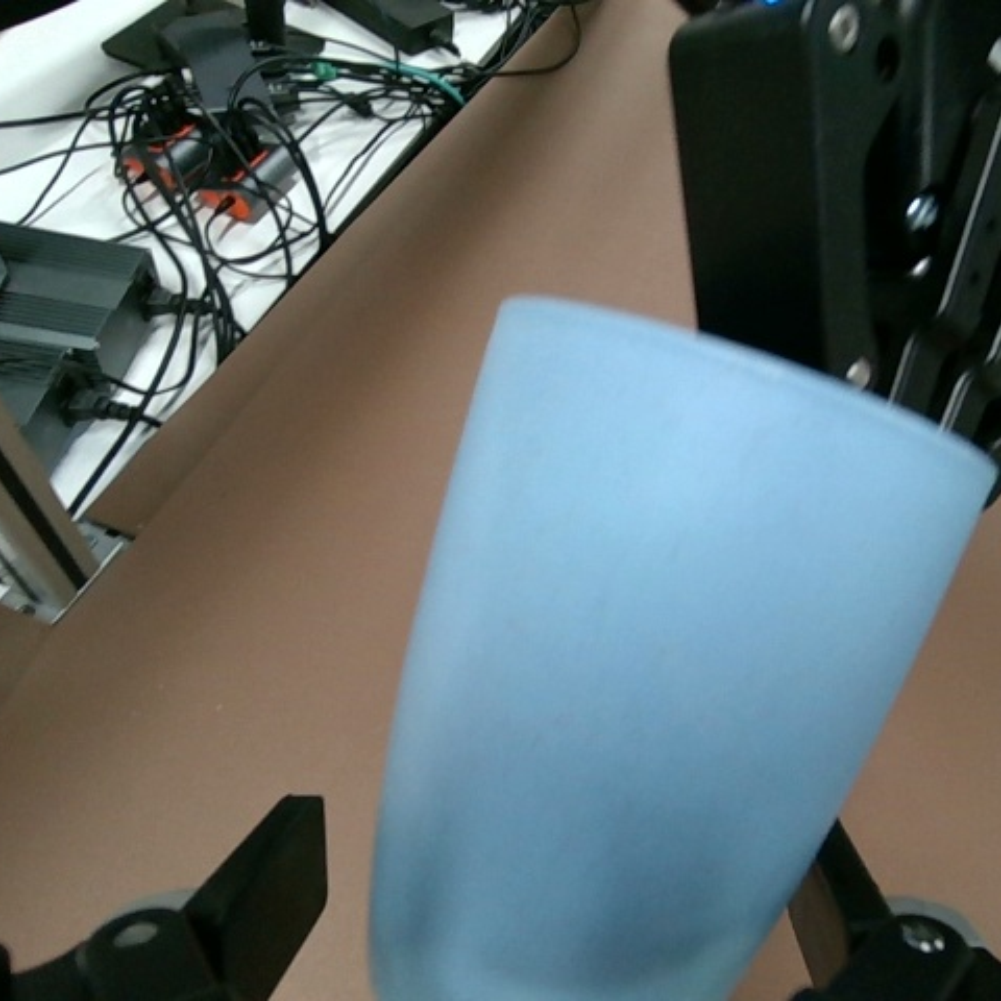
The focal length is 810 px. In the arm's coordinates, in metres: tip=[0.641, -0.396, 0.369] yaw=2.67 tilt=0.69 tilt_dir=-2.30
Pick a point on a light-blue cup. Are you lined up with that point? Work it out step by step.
Light-blue cup: at (697, 551)
Where the gripper would land if lowered straight down: (558, 815)
Gap right in the image ≈ 0.002 m
Gap up in the image ≈ 0.008 m
Image right, in the arm's axes = (cos(yaw), sin(yaw)) = (cos(2.67), sin(2.67)) = (-0.891, 0.454)
Image up, in the arm's axes = (-sin(yaw), cos(yaw)) = (-0.454, -0.891)
Move = gap right × image right + gap up × image up = 0.002 × (-0.891, 0.454) + 0.008 × (-0.454, -0.891) = (-0.005, -0.006) m
Target = tip + move = (0.641, -0.396) + (-0.005, -0.006) = (0.636, -0.402) m
Distance to move = √((-0.005)² + (-0.006)²) = 0.008 m
Lined up (within 0.02 m)? 0.008 < 0.02, so yes
